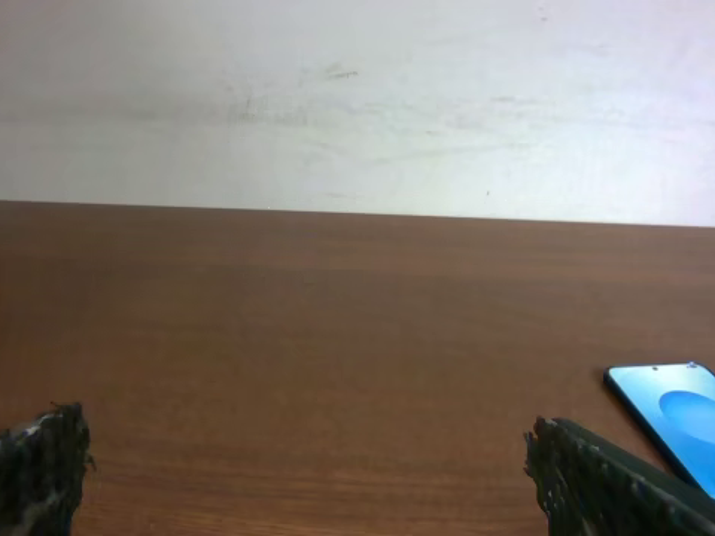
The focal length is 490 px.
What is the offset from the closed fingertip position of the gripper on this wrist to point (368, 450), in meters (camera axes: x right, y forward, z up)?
(0.015, 0.211, -0.081)

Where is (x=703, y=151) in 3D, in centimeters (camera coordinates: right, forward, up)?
(39.2, 57.8, 13.3)

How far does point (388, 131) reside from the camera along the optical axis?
583 mm

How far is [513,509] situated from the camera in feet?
0.90

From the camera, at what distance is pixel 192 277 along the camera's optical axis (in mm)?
481

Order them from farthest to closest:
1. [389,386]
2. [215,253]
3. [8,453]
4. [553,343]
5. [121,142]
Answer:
[121,142] > [215,253] > [553,343] > [389,386] > [8,453]

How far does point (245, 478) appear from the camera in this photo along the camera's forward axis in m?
0.28

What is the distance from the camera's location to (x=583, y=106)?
0.56 meters

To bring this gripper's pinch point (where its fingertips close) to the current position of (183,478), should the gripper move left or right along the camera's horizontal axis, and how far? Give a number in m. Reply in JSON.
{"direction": "left", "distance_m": 0.095}

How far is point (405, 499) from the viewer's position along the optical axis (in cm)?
27.7

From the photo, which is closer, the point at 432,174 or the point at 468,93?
the point at 468,93

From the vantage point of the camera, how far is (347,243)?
55.7 cm

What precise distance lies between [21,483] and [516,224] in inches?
23.91

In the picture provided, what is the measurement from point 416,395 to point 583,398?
0.12 m

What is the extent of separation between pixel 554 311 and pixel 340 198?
11.67 inches

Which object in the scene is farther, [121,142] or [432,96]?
[121,142]

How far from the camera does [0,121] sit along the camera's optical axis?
595 mm

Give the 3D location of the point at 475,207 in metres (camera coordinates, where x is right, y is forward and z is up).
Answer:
(0.148, 0.626, 0.076)

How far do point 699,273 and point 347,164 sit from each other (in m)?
0.40

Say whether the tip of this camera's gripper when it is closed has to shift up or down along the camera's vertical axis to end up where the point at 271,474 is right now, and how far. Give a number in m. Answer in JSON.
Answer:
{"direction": "down", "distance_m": 0.090}

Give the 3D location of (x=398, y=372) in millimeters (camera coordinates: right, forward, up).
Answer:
(30, 370, -79)

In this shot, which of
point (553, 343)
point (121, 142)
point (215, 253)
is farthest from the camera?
point (121, 142)

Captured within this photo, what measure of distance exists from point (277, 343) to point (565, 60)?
430 millimetres

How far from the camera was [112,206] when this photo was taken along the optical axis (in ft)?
2.10

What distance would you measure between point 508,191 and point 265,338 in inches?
14.59

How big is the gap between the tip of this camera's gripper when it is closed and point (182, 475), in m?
0.23

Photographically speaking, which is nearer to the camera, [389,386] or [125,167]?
[389,386]
